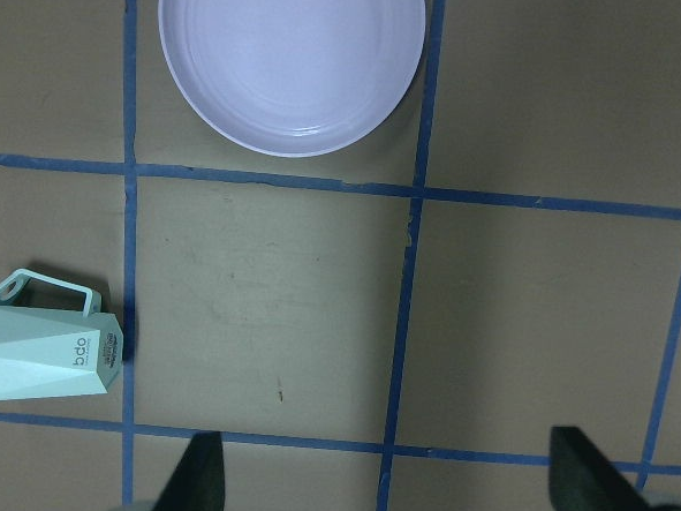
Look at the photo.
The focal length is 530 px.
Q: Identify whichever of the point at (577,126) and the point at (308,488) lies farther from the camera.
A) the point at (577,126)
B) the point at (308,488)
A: B
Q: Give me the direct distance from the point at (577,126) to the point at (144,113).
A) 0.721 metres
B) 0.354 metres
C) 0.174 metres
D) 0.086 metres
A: B
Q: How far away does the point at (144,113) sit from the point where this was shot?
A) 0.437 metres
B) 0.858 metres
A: A
